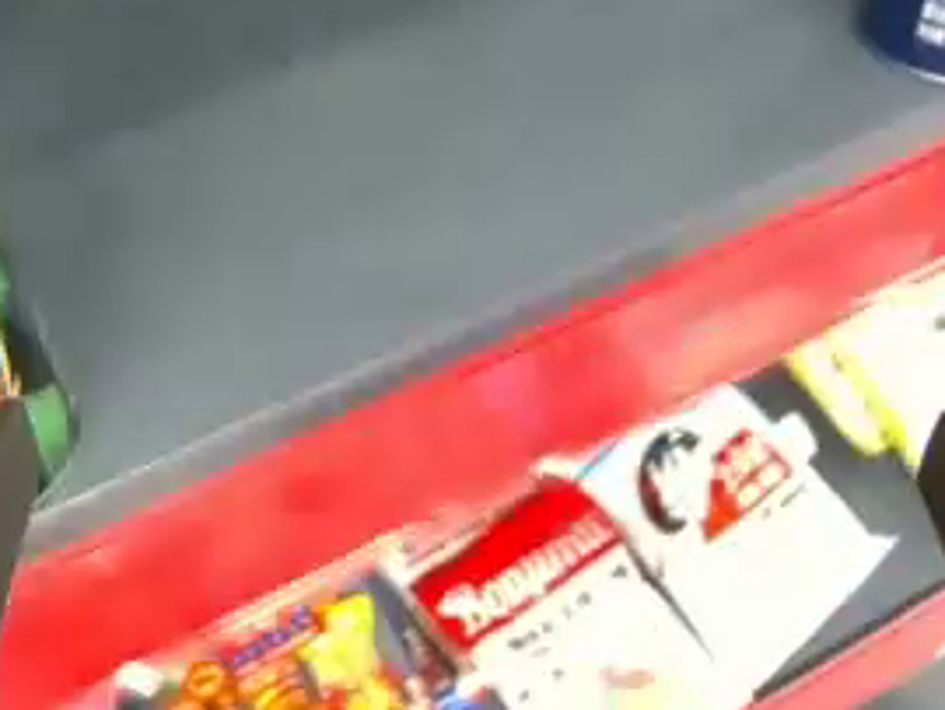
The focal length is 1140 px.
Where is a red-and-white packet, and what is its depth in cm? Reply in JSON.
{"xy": [547, 606], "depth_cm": 67.0}
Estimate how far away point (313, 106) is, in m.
0.356
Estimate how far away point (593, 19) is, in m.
0.369
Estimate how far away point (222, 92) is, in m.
0.365
